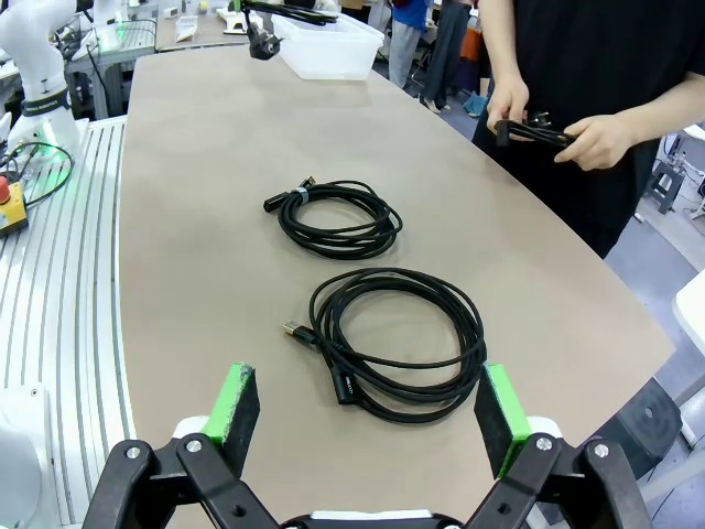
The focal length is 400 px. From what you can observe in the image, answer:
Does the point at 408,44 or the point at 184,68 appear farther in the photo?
the point at 408,44

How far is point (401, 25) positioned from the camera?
118.07 inches

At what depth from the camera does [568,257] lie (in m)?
0.493

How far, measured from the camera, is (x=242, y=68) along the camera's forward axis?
831mm

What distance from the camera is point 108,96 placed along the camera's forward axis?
1.653 metres

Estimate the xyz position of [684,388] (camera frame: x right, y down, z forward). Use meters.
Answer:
(1.701, 0.586, 1.478)

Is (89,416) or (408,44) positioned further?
(408,44)

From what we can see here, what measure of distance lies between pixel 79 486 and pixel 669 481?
101.5 centimetres

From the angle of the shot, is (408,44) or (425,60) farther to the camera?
(425,60)

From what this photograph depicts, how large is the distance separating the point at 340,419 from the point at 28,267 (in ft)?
1.940

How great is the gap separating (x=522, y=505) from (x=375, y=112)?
0.742 metres

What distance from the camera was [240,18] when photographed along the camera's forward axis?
187.6 centimetres

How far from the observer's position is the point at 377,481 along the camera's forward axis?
0.261 m

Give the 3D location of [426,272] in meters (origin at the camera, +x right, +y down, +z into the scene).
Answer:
(0.078, -0.002, 0.425)

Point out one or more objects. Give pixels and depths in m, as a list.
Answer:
- larger coil (335,375): 0.304 m
- smaller coil (295,202): 0.452 m

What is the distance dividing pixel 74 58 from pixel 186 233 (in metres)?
1.736

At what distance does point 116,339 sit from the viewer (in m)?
0.459

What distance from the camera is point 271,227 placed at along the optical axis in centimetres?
43.8
